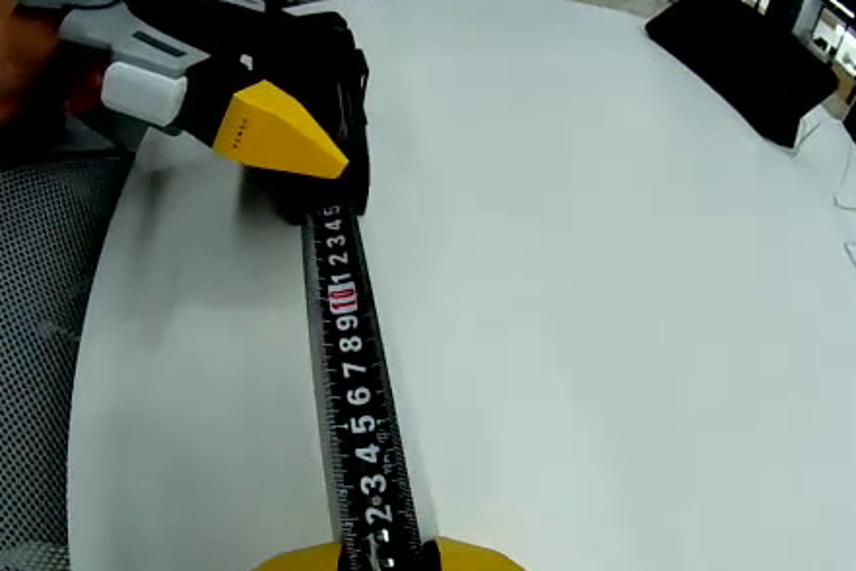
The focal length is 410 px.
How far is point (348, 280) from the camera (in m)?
0.151
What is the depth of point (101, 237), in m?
0.214
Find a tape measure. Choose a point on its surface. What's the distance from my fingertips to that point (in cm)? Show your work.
Where the fingertips would meet: pixel (400, 525), depth ≈ 12.5 cm
Tape measure: pixel (365, 457), depth ≈ 11.6 cm
Ahead = object depth − fingertip depth = 11.6 − 12.5 = -0.9 cm
Right of the fingertips ≈ -1.1 cm
Down from the fingertips ≈ -2.7 cm
Distance = √(ahead² + right² + down²) = √((-0.9)² + (-1.1)² + (-2.7)²) = 3.1 cm
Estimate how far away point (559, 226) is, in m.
0.182
